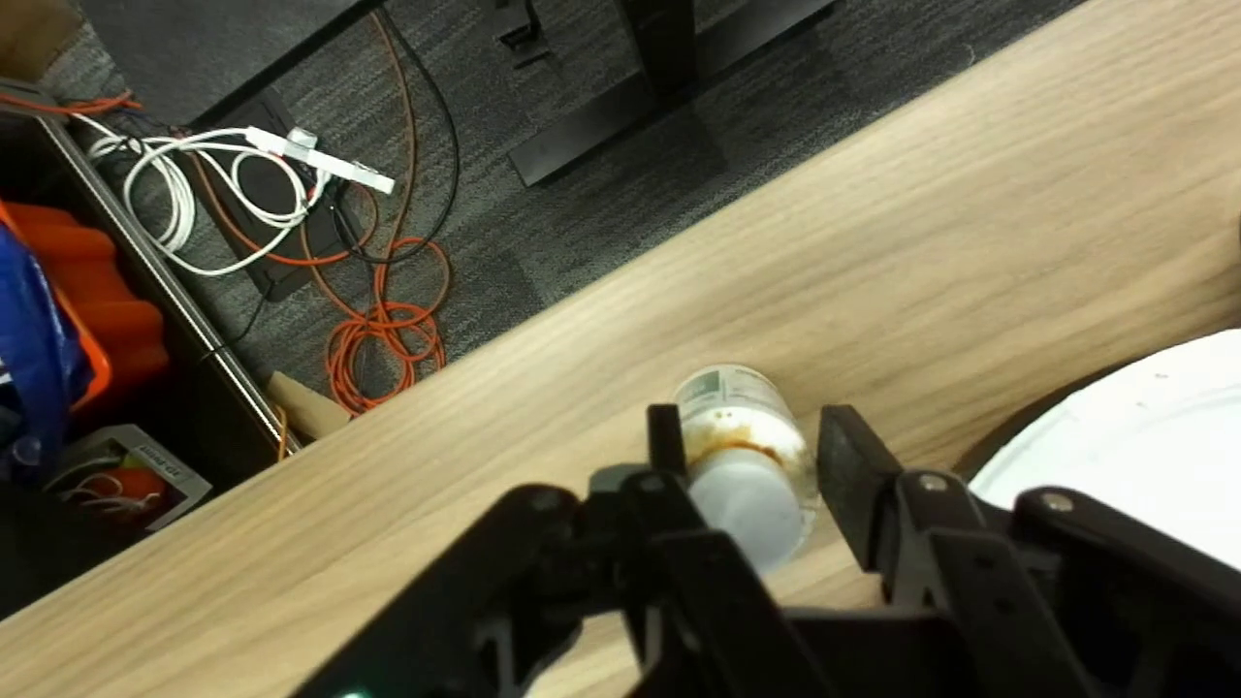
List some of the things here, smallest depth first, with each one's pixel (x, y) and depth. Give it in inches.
- white plate: [1156, 440], 8.3 in
- blue plastic bag: [47, 364], 41.7 in
- orange plastic container: [120, 333], 46.3 in
- white cable: [117, 502], 47.5 in
- white power strip: [262, 140], 52.7 in
- white cable: [226, 158], 54.3 in
- black cable: [132, 149], 54.7 in
- orange cable: [410, 332], 55.1 in
- cardboard piece: [311, 414], 56.5 in

